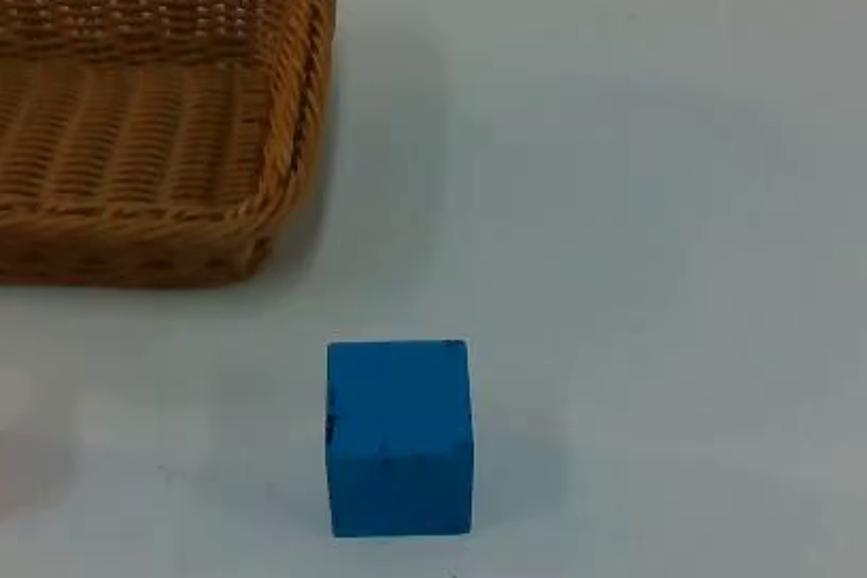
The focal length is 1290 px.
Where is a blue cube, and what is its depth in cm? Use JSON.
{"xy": [398, 409], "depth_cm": 43.1}
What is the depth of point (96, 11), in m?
0.606
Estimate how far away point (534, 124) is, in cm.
60.5
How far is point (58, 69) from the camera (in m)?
0.619
